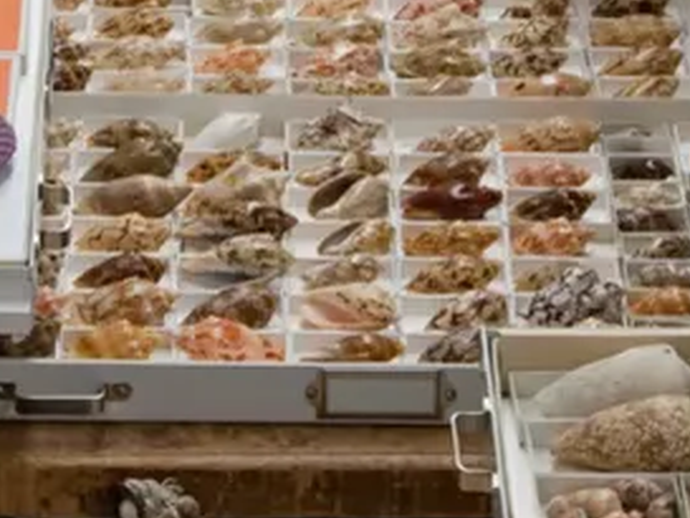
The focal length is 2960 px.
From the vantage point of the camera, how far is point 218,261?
385 centimetres

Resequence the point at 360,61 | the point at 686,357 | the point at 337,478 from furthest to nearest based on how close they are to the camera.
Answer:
the point at 360,61, the point at 337,478, the point at 686,357

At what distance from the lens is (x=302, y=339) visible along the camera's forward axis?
146 inches

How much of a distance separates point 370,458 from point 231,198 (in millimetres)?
542

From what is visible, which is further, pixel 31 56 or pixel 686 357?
pixel 31 56

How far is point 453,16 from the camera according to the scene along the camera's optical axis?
4461 mm

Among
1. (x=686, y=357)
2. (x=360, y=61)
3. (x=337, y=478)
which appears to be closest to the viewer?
(x=686, y=357)

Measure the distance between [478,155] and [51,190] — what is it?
63 centimetres

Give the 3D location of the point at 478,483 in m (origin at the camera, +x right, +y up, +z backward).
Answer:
(0.14, -0.24, -3.14)

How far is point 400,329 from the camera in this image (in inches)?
148

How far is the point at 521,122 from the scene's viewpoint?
420cm

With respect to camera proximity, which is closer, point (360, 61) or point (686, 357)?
point (686, 357)

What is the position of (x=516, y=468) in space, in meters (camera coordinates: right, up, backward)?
(0.17, -0.20, -2.88)

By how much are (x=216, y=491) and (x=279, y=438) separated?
4.1 inches

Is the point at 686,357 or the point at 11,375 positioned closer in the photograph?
the point at 686,357

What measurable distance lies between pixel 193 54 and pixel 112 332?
2.52ft

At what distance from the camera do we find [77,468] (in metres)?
3.53

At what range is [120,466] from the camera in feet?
11.6

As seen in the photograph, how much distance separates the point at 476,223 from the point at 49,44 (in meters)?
0.62

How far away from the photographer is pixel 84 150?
161 inches

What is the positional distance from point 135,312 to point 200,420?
19 cm

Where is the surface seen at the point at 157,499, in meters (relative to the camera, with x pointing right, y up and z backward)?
(-0.22, -0.29, -3.52)

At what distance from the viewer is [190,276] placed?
3832 mm
